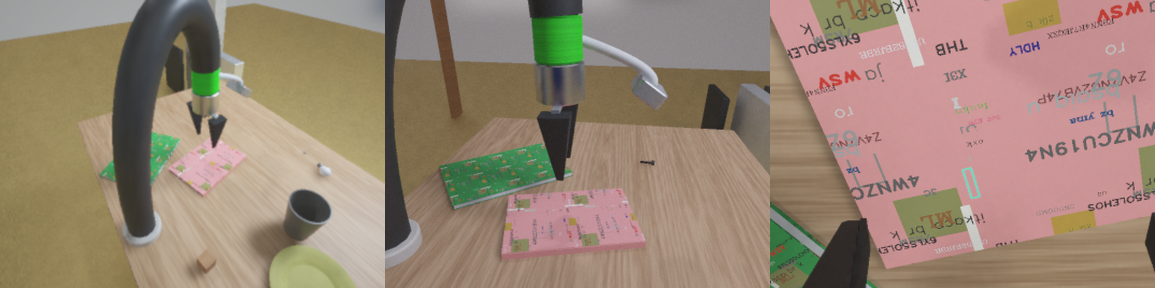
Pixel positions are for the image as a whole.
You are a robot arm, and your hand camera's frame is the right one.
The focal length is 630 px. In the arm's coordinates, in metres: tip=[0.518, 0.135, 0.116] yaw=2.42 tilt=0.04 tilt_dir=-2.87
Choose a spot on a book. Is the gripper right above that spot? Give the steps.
Book: pixel (995, 74)
Going straight down, the gripper lands at: (982, 54)
Gap right in the image ≈ 0.004 m
Gap up in the image ≈ -0.008 m
Image right, in the arm's axes = (cos(yaw), sin(yaw)) = (cos(2.42), sin(2.42)) = (-0.751, 0.661)
Image up, in the arm's axes = (-sin(yaw), cos(yaw)) = (-0.661, -0.751)
Move = gap right × image right + gap up × image up = 0.004 × (-0.751, 0.661) + (-0.008) × (-0.661, -0.751) = (0.002, 0.009) m
New position = tip + move = (0.518, 0.135) + (0.002, 0.009) = (0.520, 0.144) m
Length of the move = √(0.002² + 0.009²) = 0.009 m
Lined up (within 0.02 m)? 0.009 < 0.02, so yes
